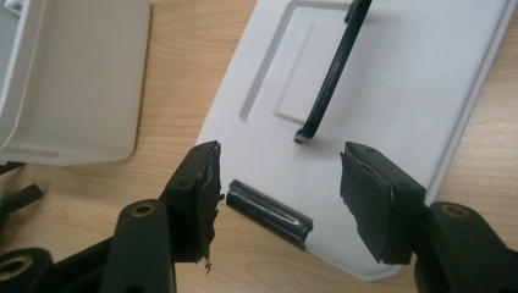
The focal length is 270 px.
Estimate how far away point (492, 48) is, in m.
0.154
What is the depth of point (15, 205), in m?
0.351
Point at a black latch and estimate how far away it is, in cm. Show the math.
Position in the image: (269, 213)
Opposite edges: (227, 191), (307, 234)
Size in the image = √((307 − 227)² + (234 − 191)²) = 91 px
Physical size ≈ 6.8 cm
Distance = focal length × physical size / size in the image = 270 × 6.8 / 91 = 20.2 cm
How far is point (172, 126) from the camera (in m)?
0.288
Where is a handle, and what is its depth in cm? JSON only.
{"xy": [334, 67], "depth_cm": 15.1}
